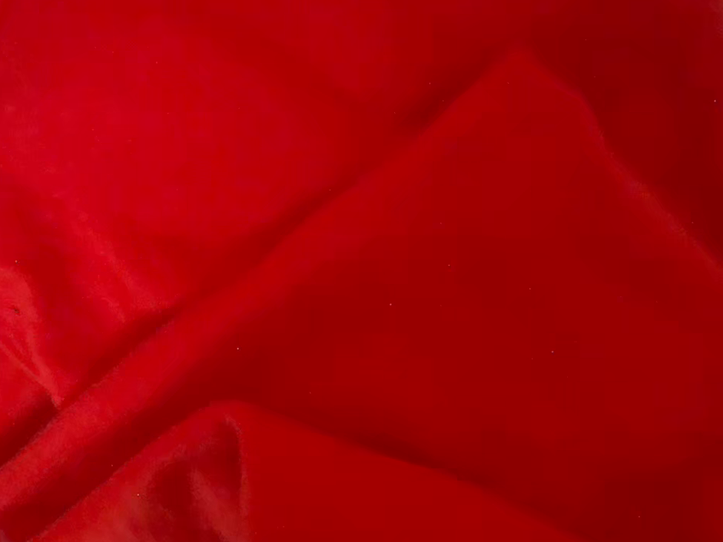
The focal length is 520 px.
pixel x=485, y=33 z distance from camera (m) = 0.093
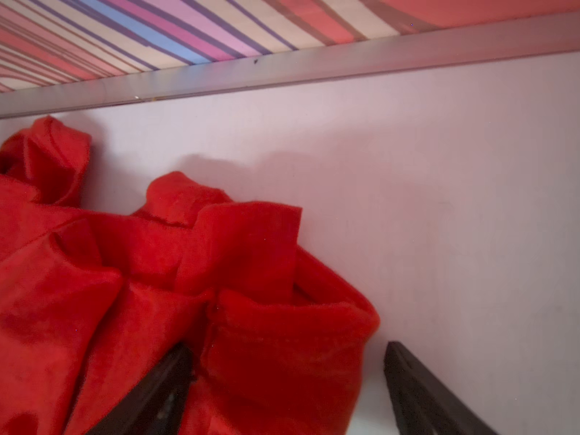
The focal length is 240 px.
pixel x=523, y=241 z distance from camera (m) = 0.095
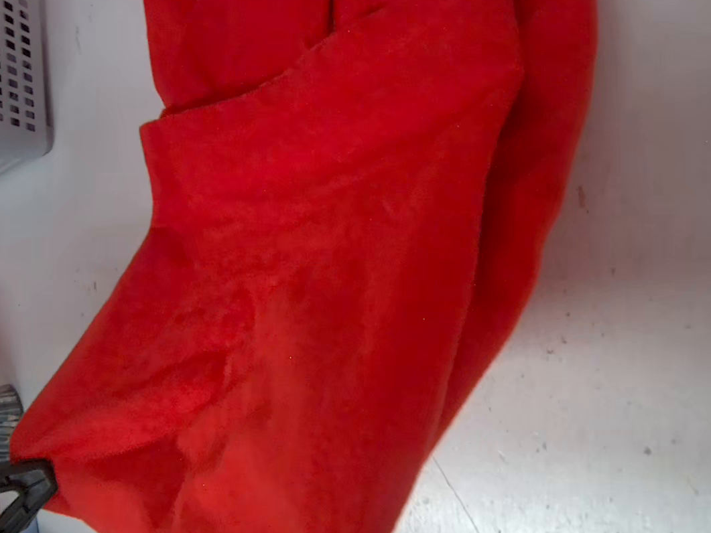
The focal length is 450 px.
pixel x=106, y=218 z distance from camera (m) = 0.381
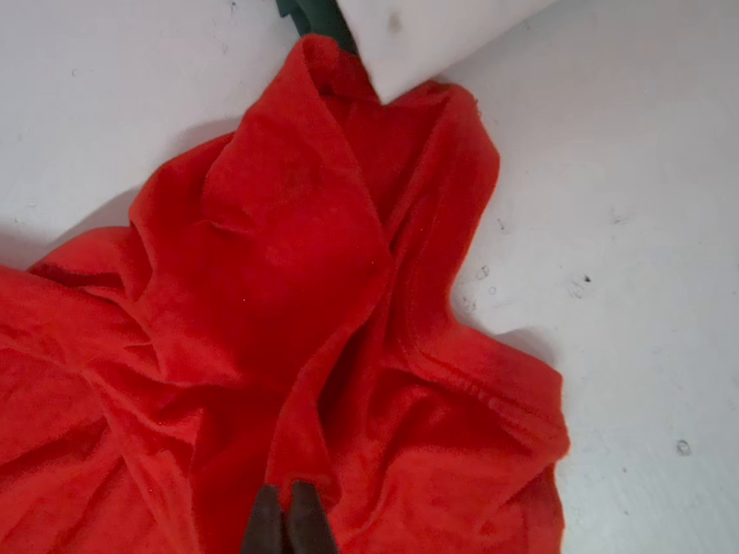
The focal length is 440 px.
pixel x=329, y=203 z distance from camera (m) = 0.197
